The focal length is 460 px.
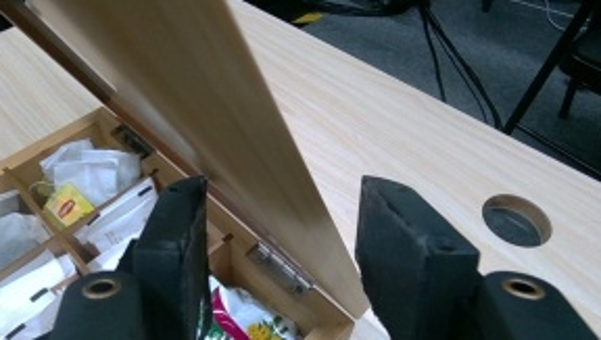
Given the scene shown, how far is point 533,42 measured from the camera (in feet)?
5.610

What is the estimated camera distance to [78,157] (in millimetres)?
284

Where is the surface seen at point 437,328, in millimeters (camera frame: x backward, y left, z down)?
(-77, -22, 26)

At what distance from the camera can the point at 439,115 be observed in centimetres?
45.0

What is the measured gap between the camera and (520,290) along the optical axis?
0.235 feet

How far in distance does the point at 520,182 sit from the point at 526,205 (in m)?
0.021

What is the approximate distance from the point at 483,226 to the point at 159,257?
341 mm

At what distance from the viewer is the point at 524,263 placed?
0.346 metres

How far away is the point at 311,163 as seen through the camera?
396 millimetres

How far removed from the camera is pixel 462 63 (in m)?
1.597

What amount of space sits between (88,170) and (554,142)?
54.05 inches

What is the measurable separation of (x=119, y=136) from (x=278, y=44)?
10.32 inches

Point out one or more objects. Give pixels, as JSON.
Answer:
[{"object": "lid", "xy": [147, 26]}]

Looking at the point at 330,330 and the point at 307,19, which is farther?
the point at 307,19

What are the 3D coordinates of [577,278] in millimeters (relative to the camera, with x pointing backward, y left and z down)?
(-341, -192, 76)

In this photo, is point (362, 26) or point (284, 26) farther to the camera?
point (362, 26)

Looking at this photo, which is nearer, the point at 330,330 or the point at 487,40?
the point at 330,330

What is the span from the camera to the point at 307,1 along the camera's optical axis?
175.6 centimetres
